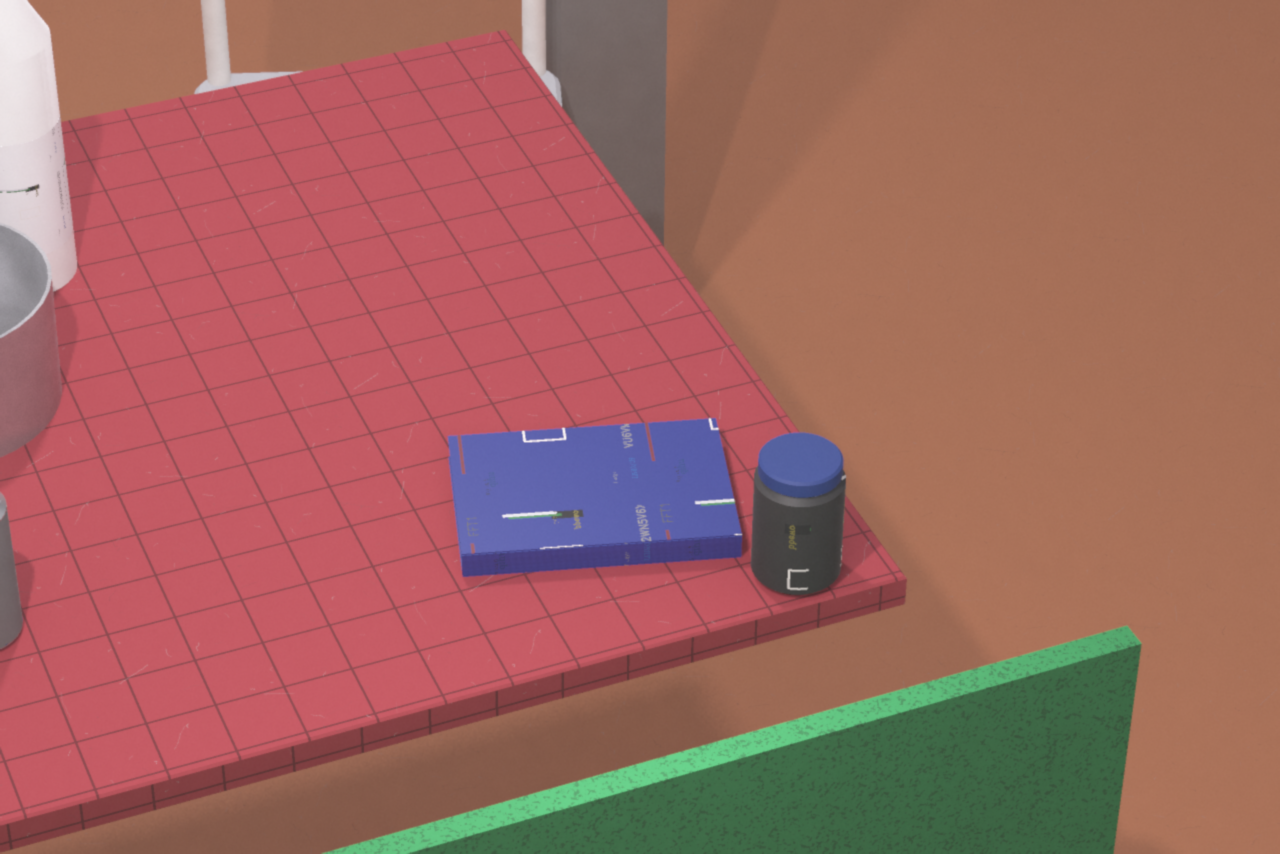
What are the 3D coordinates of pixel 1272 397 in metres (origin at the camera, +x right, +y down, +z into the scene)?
(0.815, -0.038, 4.308)

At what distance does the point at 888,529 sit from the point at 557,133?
116.1cm

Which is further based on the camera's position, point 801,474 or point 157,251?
point 157,251

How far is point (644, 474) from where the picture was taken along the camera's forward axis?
2.641 meters

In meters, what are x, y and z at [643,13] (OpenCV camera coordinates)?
(0.004, -0.503, 4.070)

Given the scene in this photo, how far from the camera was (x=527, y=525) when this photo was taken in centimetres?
259.0

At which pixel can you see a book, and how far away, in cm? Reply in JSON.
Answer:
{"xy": [592, 497], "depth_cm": 261.7}

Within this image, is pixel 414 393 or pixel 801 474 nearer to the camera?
pixel 801 474

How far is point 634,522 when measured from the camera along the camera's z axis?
259.4cm

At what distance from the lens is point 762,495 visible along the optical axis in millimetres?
2513

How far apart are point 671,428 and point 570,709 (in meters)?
1.196

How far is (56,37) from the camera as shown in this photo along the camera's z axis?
4.980 meters

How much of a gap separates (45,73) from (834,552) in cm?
77.3

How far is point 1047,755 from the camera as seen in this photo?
7.455 feet

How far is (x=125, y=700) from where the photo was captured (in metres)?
2.463

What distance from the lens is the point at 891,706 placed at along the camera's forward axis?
2192 mm

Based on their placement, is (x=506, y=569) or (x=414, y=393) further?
(x=414, y=393)

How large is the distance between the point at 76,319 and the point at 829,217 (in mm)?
1944
